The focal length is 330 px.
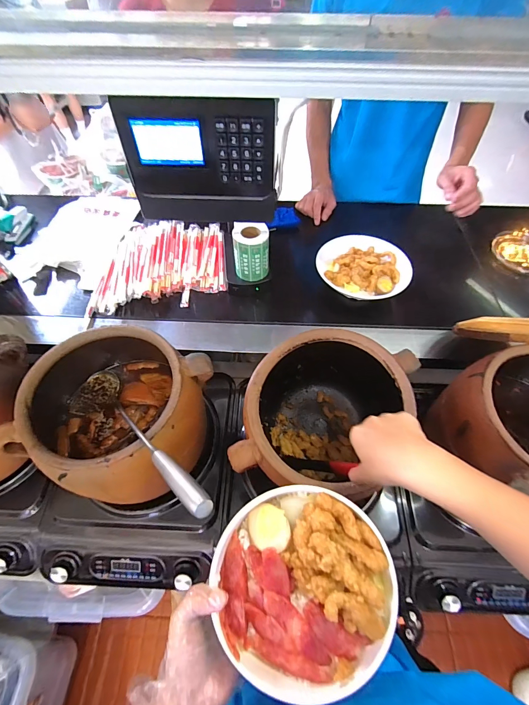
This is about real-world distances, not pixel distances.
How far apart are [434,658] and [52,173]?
2054 mm

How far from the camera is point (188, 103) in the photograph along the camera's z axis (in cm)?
47.6

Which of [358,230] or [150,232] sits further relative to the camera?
[358,230]

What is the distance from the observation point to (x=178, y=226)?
89.7 cm

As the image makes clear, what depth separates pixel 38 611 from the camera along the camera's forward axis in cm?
77.5

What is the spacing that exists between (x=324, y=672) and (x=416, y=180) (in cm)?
111.4

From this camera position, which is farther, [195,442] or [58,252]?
[58,252]

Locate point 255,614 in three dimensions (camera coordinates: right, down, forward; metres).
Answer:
(-0.008, 0.231, 0.288)

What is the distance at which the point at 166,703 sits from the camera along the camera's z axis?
0.265 meters

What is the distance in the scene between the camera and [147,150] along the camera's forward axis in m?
0.537

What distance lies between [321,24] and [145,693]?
762 mm

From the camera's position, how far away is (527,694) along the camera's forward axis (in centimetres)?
95.2

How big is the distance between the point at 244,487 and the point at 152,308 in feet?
1.523

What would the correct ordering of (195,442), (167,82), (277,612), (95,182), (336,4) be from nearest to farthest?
1. (277,612)
2. (167,82)
3. (195,442)
4. (336,4)
5. (95,182)

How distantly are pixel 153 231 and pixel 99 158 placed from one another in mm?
592

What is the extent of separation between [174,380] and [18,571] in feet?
1.623

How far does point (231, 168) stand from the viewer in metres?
0.544

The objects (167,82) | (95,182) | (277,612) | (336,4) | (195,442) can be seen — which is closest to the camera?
(277,612)

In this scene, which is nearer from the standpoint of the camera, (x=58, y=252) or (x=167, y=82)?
(x=167, y=82)

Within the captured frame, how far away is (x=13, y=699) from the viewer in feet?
2.289

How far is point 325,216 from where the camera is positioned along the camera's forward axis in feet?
3.050

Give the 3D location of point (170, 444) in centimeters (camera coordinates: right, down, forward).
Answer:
(-13.5, 13.3, 46.9)

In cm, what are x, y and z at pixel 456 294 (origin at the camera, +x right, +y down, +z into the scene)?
(56.9, -17.3, 97.0)
